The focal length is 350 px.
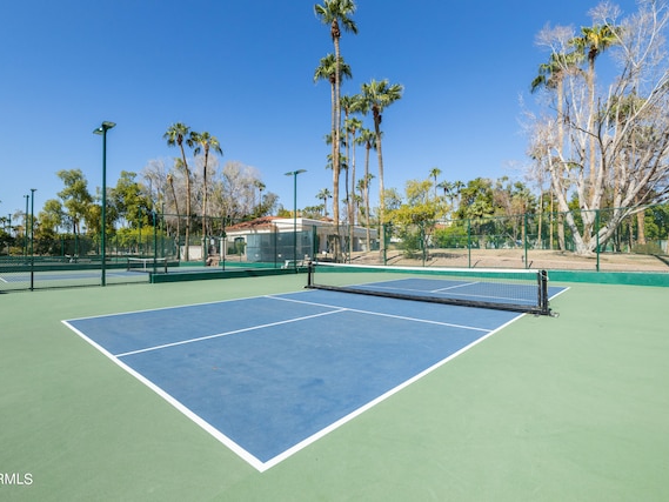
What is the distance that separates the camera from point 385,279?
57.5ft

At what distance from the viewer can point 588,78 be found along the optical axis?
78.9 ft

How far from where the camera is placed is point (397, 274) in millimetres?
20459

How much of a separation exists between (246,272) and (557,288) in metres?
13.9

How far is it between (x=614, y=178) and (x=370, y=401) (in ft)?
97.4

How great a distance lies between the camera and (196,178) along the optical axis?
5242cm

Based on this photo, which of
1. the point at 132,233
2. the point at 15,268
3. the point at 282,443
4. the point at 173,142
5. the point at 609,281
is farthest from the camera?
the point at 132,233

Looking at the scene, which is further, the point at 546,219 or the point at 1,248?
the point at 546,219

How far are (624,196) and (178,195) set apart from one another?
52.0m

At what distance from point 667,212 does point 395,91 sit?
31.0 metres

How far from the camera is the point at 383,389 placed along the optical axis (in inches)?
150

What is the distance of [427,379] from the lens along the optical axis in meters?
4.12

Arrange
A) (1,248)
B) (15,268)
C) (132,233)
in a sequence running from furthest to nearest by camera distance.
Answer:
(132,233), (1,248), (15,268)

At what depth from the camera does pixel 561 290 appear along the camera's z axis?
12789mm

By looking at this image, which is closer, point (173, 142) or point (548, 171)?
point (548, 171)

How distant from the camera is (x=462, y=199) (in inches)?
2560

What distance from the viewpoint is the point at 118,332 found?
20.9 ft

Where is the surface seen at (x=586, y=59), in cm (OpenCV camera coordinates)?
(1727, -1316, 2452)

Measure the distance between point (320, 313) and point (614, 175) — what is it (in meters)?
27.2

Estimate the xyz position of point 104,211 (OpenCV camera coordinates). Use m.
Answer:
(-9.24, -1.60, 13.74)

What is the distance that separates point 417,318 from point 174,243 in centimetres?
2979

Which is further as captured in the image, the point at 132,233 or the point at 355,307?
the point at 132,233

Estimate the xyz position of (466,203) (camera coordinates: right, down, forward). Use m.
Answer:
(23.66, -8.44, 63.60)
